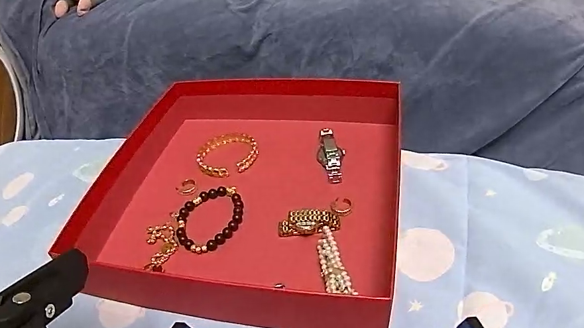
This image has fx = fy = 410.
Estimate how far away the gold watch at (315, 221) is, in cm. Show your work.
Physical span: about 4.6 cm
Opposite edges: (280, 223), (340, 220)
Span in pixels = sqrt((340 - 280)^2 + (223 - 220)^2) = 60 px
Depth = focal length * physical span / span in pixels = 410 * 4.6 / 60 = 31.4 cm
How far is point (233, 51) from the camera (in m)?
0.790
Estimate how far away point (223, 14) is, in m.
0.767
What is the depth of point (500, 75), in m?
0.684
